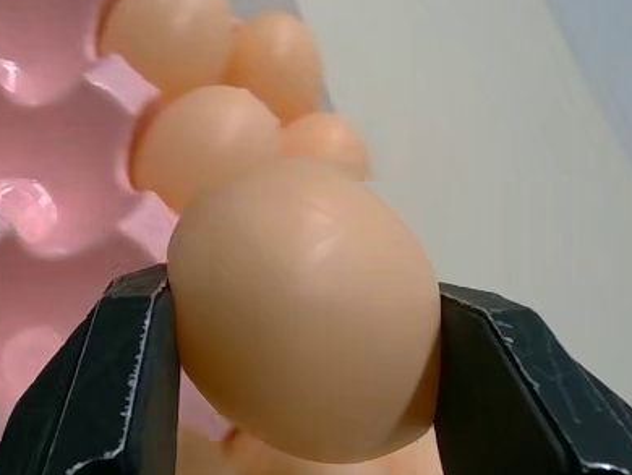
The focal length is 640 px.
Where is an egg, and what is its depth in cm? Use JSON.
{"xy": [305, 287], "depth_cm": 8.0}
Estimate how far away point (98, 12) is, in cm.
18.1
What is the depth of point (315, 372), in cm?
8.1
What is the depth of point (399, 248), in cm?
8.7
